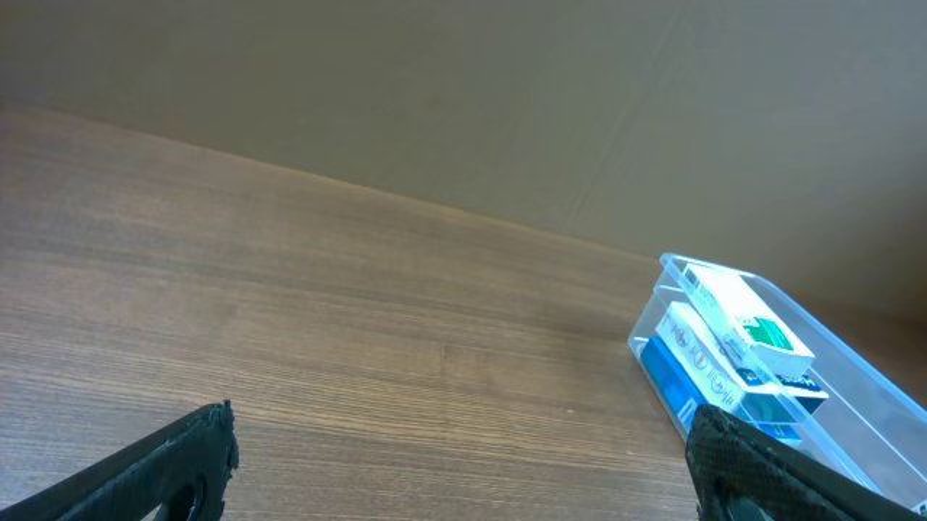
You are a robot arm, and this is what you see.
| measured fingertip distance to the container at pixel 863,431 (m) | 0.409 |
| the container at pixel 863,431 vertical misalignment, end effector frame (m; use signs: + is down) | 0.199 |
